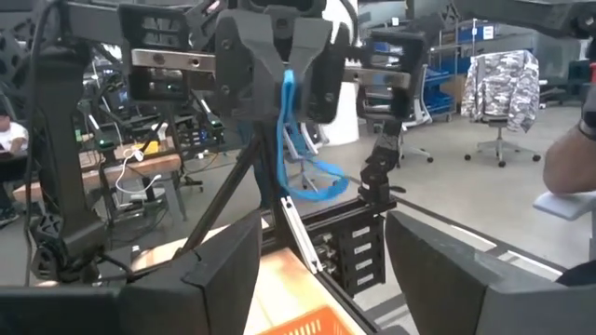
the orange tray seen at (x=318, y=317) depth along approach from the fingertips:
7 in
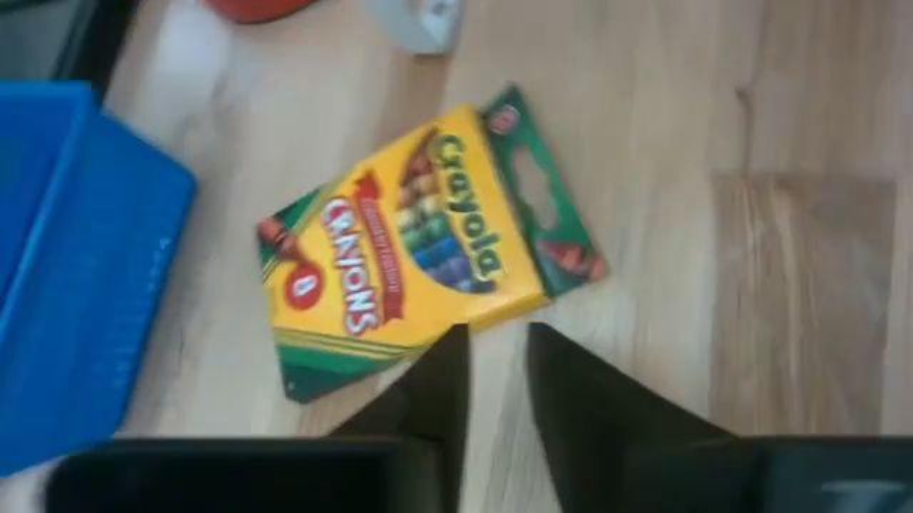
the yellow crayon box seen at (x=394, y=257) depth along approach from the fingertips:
2 in
